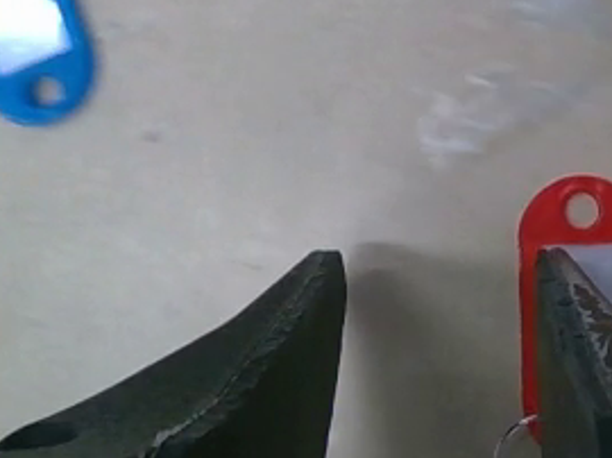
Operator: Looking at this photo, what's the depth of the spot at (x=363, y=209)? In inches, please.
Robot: Depth: 6.3 in.
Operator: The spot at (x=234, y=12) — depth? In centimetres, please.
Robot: It's about 16.7 cm away.
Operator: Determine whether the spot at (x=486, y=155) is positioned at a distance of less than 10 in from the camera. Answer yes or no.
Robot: yes
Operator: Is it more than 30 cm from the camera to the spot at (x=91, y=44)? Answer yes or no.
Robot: no
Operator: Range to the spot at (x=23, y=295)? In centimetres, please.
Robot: Roughly 18.1 cm from the viewpoint.
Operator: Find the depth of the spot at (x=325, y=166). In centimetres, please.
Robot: Around 16.3 cm.
